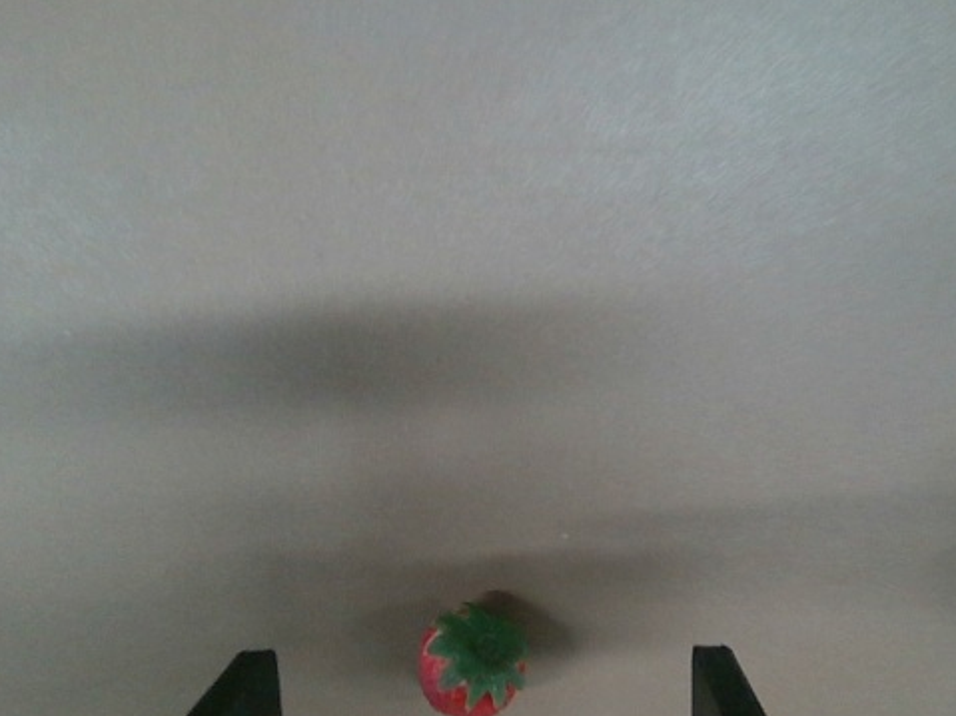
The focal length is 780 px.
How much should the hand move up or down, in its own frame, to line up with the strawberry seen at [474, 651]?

Down 0.023 metres.

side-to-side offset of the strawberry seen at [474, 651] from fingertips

Left 0.007 metres.

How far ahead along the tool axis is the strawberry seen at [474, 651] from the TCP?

0.058 metres.

